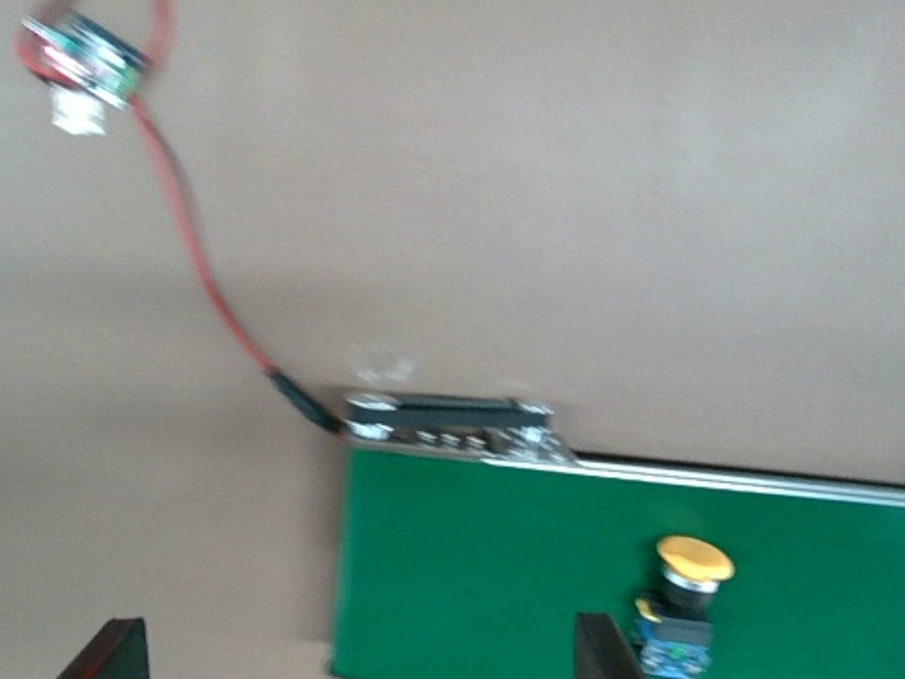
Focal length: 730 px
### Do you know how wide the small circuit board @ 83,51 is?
4 cm.

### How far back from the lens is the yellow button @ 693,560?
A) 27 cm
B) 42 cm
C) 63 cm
B

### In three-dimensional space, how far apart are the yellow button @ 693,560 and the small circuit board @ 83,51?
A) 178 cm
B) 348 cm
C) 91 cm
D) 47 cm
D

